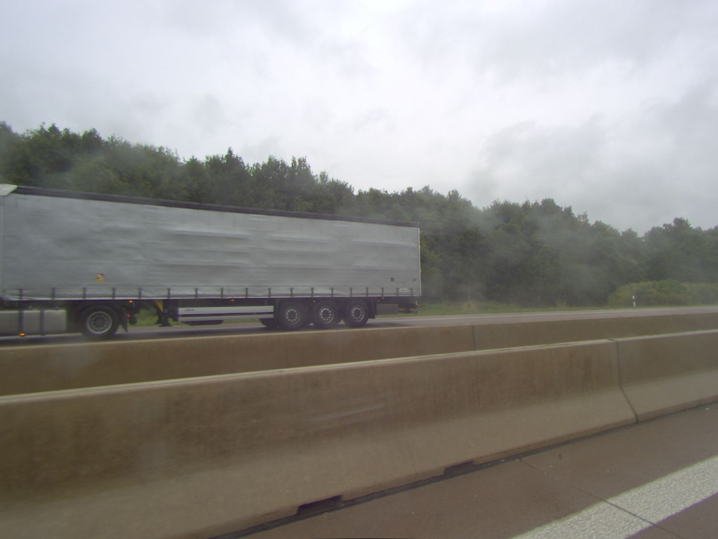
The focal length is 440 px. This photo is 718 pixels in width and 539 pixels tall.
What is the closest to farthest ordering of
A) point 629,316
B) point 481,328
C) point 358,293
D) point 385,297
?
1. point 481,328
2. point 629,316
3. point 358,293
4. point 385,297

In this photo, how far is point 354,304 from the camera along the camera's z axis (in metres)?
16.5

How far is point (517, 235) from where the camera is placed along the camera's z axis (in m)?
63.0

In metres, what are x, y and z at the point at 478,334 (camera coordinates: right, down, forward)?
(1.86, 0.97, 6.81)

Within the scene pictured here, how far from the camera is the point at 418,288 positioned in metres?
18.2

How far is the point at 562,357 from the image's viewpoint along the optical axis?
4.21 metres

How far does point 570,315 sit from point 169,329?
6614 mm

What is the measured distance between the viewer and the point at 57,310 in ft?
40.0

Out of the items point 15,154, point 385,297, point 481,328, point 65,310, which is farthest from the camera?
point 15,154

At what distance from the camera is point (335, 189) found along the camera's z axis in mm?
66650

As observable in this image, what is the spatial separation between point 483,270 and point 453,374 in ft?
206

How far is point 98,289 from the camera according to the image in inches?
494

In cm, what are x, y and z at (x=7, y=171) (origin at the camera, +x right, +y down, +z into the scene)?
(-2886, -776, 3710)

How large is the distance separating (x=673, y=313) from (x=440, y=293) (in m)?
9.54

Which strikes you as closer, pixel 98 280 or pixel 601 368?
pixel 601 368

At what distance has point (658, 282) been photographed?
166ft

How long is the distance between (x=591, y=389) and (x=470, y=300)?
41.8 meters

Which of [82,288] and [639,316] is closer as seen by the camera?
[639,316]

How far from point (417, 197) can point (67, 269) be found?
60749 millimetres

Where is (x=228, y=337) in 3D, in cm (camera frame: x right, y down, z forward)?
(-144, 72, 491)

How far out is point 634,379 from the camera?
15.7ft

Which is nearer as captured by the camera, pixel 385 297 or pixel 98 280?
pixel 98 280

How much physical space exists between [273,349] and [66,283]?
10689 mm
